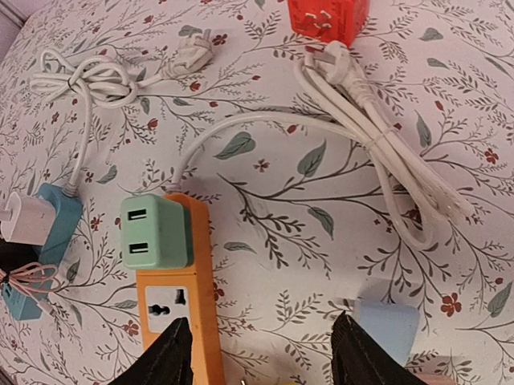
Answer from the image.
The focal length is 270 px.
Query: If the red cube adapter seen at x=327, y=20 and the green adapter seen at x=156, y=222 were slid sideways until both sat on one line of sight from the camera, which would be hidden behind the other, the red cube adapter seen at x=327, y=20 or the green adapter seen at x=156, y=222?
Result: the red cube adapter
Query: In the picture, is moving to the green adapter seen at x=156, y=222 from the centre a move towards or away from the right edge?
Result: away from
Query: A scan reads the image's pixels row by row starting from the bottom. Which does it reach first, the red cube adapter seen at x=327, y=20 or the orange power strip?
Result: the orange power strip
Query: If the red cube adapter seen at x=327, y=20 is struck on the side facing toward the green adapter seen at x=156, y=222, which way does it get knocked from the camera's view, left or right?
Result: right
Query: With only the camera's flash as light, would the green adapter seen at x=156, y=222 receive more flash light than the red cube adapter seen at x=327, y=20?
Result: yes
Query: In a left-right mirrored copy of the photo, which side of the red cube adapter seen at x=327, y=20 is the orange power strip on, right or left?
Result: right
